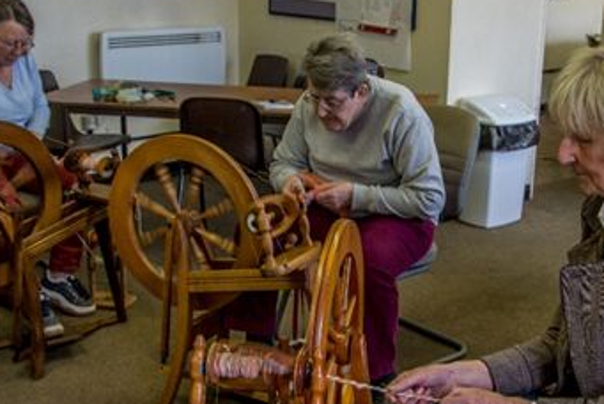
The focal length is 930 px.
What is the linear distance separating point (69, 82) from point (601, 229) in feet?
13.0

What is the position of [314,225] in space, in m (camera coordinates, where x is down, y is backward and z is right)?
(0.07, -2.69, 0.04)

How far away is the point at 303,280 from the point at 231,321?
0.56 m

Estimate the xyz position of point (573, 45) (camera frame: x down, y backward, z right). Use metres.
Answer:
(-1.04, -6.04, 1.79)

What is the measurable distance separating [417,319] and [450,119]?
0.75 m

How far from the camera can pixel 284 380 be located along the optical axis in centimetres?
148

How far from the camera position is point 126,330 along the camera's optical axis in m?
3.28

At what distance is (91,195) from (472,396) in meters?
1.77

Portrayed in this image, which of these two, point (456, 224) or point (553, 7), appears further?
point (553, 7)

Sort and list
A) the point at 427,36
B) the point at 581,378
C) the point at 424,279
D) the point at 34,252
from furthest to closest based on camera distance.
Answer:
1. the point at 427,36
2. the point at 424,279
3. the point at 34,252
4. the point at 581,378

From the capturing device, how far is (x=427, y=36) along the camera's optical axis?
457 centimetres

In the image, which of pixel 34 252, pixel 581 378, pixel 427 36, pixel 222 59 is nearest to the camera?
pixel 581 378

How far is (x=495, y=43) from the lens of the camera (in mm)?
4709

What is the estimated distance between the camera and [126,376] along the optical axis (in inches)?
115

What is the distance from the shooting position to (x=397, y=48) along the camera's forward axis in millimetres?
4739

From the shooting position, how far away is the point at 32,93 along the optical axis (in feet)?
11.6

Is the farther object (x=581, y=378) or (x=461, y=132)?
(x=461, y=132)

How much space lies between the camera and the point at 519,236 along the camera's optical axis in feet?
14.4

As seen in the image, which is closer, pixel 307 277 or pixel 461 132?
pixel 307 277

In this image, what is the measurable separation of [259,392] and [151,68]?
2.99 meters

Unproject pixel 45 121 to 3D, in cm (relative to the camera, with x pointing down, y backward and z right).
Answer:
(-29, -356, -94)

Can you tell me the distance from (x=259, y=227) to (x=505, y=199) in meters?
2.62

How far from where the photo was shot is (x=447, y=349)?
3.07 m
